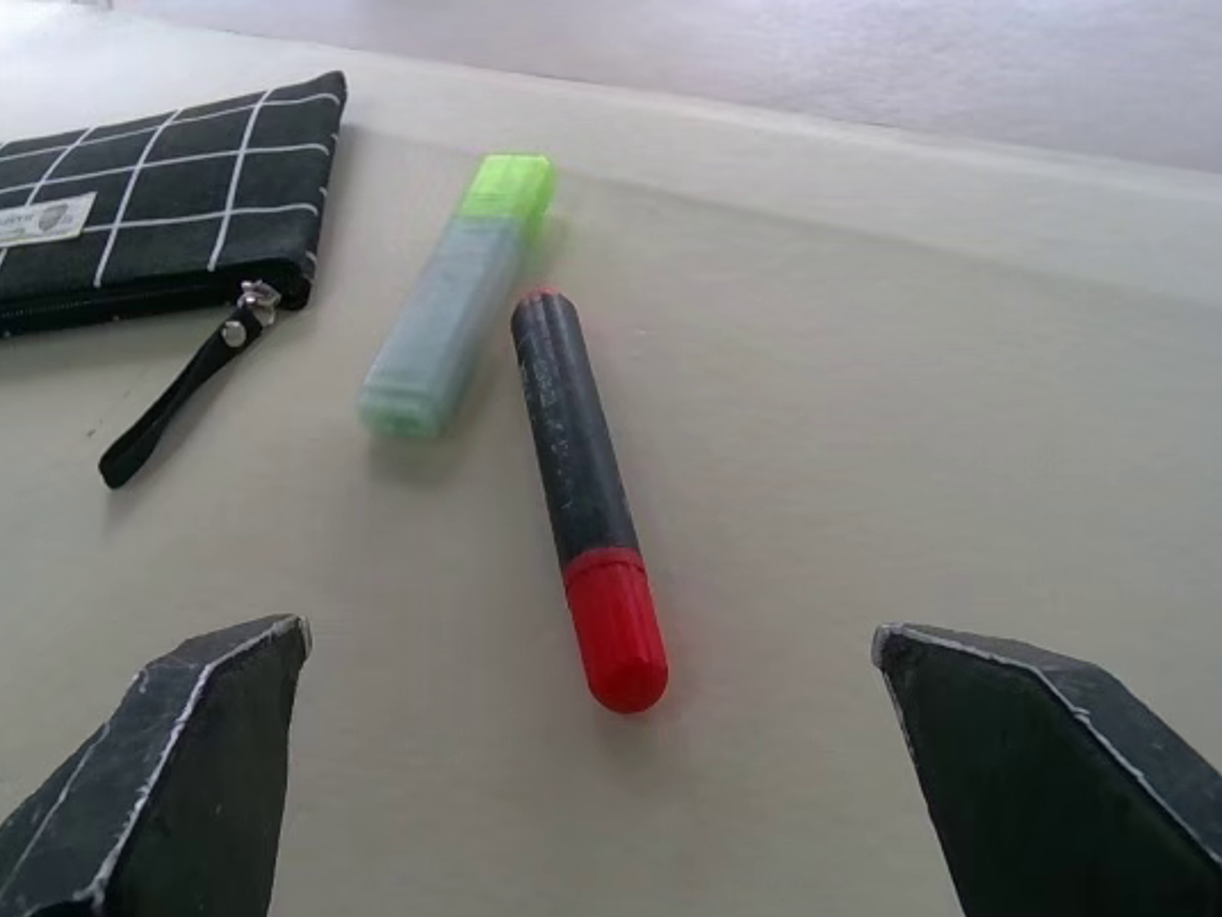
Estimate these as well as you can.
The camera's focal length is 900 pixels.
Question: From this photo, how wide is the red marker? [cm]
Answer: About 1.5 centimeters.

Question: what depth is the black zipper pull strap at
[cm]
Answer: About 25.5 centimeters.

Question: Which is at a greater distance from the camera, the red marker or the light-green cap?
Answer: The light-green cap, it's more distant.

